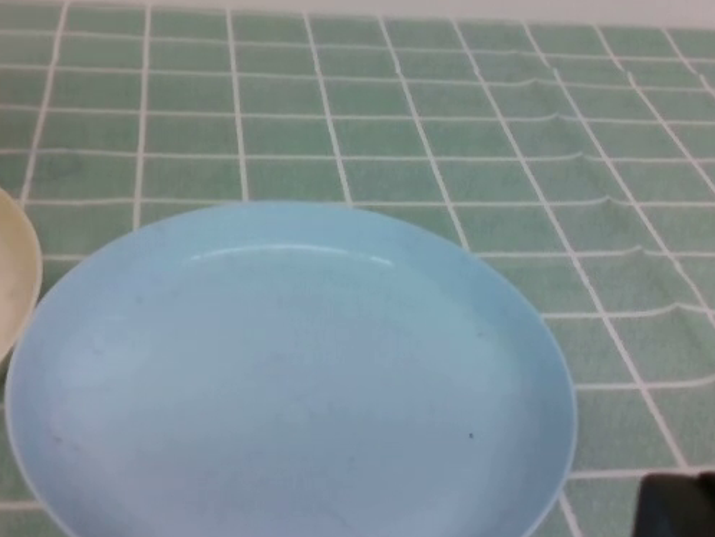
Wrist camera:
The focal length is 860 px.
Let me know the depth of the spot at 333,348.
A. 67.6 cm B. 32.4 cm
B. 32.4 cm
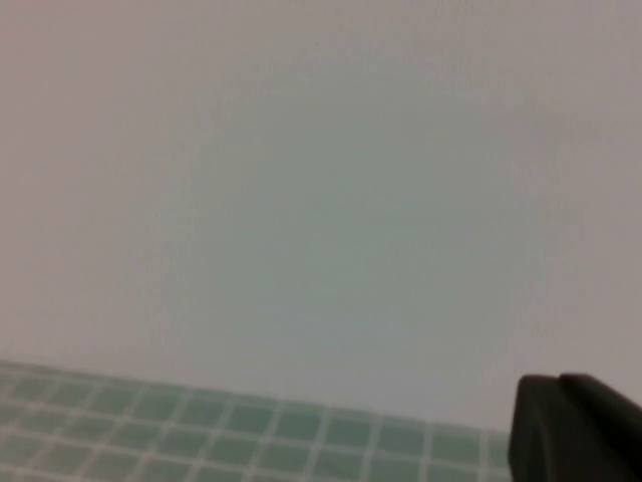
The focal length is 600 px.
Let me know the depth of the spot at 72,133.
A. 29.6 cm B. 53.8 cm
B. 53.8 cm
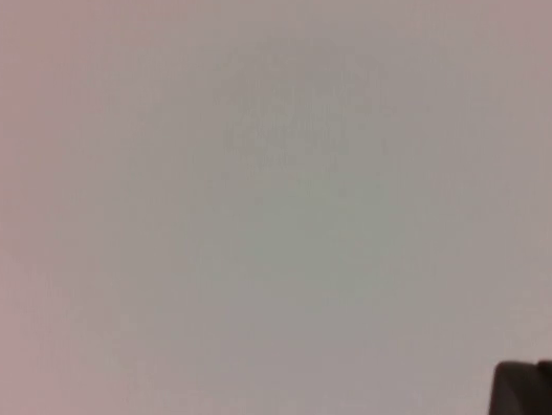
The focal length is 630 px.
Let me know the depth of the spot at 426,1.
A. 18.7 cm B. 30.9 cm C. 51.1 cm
B. 30.9 cm
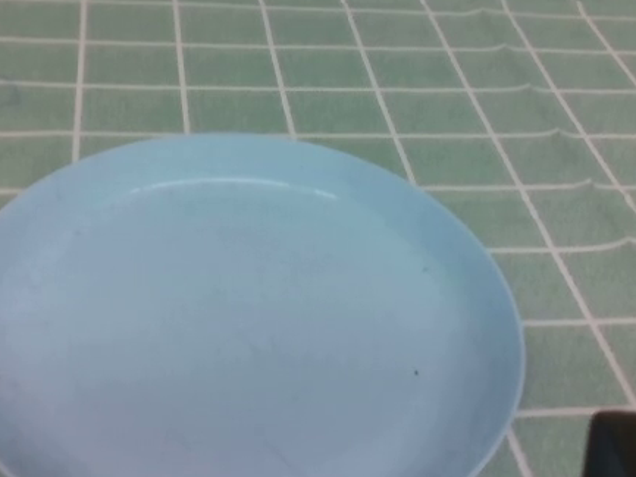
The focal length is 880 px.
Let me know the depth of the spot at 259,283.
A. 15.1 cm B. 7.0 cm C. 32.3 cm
C. 32.3 cm
